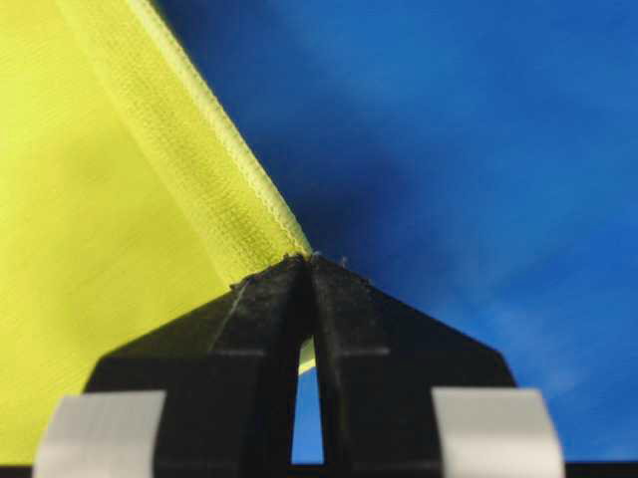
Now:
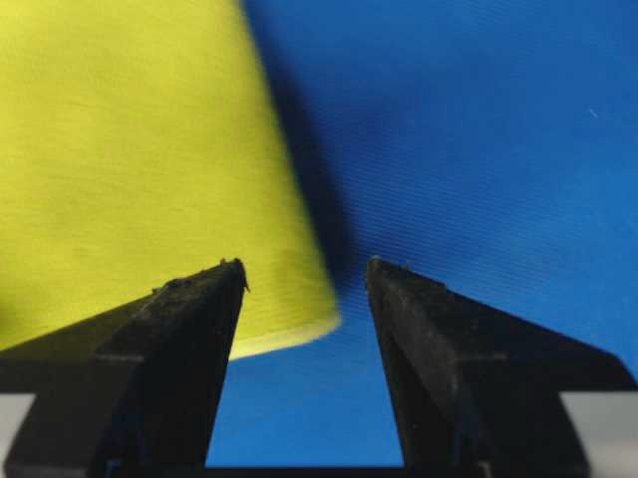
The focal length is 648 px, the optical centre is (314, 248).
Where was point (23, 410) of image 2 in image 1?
on the gripper
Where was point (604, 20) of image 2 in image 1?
[333, 142]
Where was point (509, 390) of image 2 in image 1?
on the gripper
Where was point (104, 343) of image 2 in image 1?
on the gripper
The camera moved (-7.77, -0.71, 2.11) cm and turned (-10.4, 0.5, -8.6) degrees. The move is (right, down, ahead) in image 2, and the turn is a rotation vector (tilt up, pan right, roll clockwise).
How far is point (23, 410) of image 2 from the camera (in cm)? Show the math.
Match in image 1: it moves with the camera, so can't triangulate
Estimated depth ≈ 7.4 cm
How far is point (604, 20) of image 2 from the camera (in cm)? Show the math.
Match in image 1: (333, 142)
Lens distortion: small
With the camera's turn undone = (333, 142) rotated by (10.4, -0.5, 8.6) degrees = (354, 21)
Shift in x = 354 - 604 = -250 px
Pixels from centre = 354 - 314 = 40 px
Depth = (focal length · move right - pixels from centre · move ahead) / shift = (648 · (-7.77) - 40 · 2.11) / (-250) = (-5034.96 - 84.4) / (-250) = -5119.36 / (-250) = 20.5 cm
